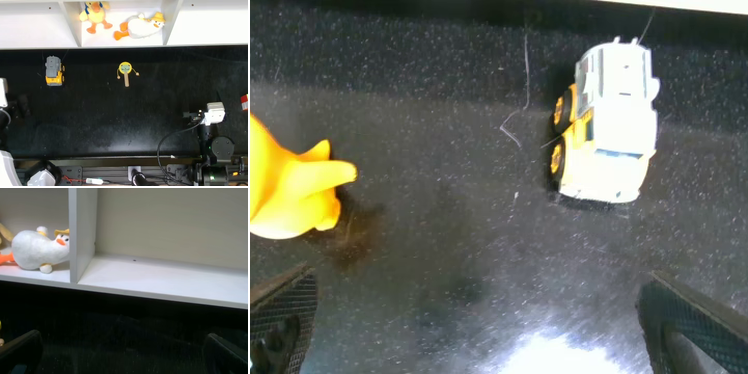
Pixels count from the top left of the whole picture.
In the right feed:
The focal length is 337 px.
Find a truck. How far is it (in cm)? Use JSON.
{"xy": [605, 124], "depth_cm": 21.9}
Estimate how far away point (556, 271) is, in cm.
25.4
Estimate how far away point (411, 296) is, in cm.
24.9
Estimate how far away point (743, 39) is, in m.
0.325
